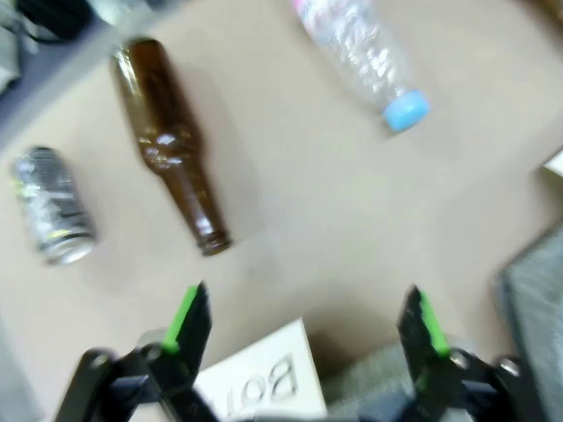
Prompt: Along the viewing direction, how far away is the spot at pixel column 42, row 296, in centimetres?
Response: The spot at pixel column 42, row 296 lies at roughly 25.9 centimetres from the camera.

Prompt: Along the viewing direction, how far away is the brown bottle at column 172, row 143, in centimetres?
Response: The brown bottle at column 172, row 143 lies at roughly 22.7 centimetres from the camera.

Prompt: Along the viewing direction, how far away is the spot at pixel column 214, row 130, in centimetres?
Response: The spot at pixel column 214, row 130 lies at roughly 26.6 centimetres from the camera.

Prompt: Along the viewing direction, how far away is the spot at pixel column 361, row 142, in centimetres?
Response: The spot at pixel column 361, row 142 lies at roughly 25.3 centimetres from the camera.

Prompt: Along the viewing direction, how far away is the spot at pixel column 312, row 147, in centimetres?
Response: The spot at pixel column 312, row 147 lies at roughly 25.9 centimetres from the camera.

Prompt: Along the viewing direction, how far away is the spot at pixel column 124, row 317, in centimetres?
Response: The spot at pixel column 124, row 317 lies at roughly 25.0 centimetres from the camera.

